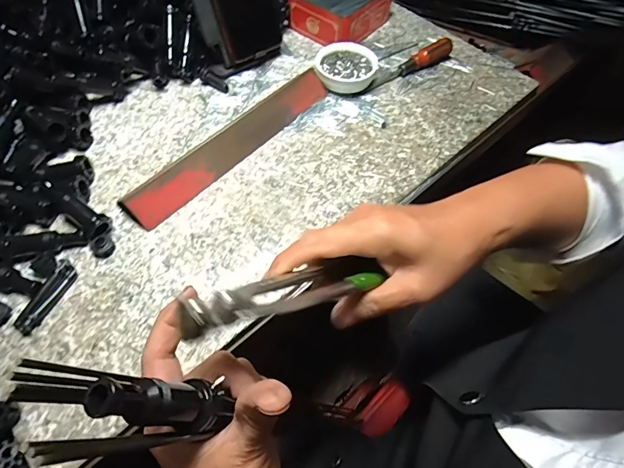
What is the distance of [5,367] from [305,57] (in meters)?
0.456

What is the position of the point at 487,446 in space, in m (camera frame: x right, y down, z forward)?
(0.099, 0.119, 0.218)

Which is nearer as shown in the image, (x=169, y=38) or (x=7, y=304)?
(x=7, y=304)

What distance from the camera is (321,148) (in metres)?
0.424

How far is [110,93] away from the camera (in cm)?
43.9

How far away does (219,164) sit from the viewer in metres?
0.399

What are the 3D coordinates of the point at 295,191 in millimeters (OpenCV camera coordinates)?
(-16, -43, 392)

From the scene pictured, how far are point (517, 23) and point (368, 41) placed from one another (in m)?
0.220

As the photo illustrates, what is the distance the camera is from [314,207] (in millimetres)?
381

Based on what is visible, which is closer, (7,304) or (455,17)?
(7,304)

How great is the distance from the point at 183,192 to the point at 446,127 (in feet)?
0.986

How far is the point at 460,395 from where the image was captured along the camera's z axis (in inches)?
10.45

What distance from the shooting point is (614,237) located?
0.287 meters

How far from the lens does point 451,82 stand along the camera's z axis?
19.55 inches

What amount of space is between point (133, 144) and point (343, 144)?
226 mm

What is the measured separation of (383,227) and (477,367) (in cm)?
13.9

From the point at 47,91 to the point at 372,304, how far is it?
16.50 inches

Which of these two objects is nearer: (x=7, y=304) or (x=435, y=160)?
(x=7, y=304)

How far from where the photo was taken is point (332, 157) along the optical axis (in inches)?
16.42

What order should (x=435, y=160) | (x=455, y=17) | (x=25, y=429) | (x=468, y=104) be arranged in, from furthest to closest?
1. (x=455, y=17)
2. (x=468, y=104)
3. (x=435, y=160)
4. (x=25, y=429)

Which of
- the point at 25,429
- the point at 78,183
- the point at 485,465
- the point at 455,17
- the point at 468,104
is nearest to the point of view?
the point at 485,465

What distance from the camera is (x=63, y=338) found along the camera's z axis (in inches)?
11.98

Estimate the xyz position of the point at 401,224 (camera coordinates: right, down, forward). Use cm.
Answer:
(5.5, -0.6, 23.9)
